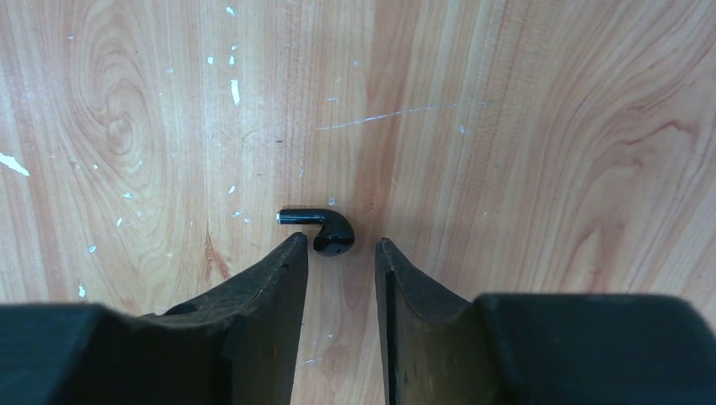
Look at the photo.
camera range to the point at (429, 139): 13.4 cm
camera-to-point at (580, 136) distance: 13.0 cm
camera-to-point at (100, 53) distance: 12.9 cm
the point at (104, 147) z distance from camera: 14.2 cm
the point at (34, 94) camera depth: 13.6 cm
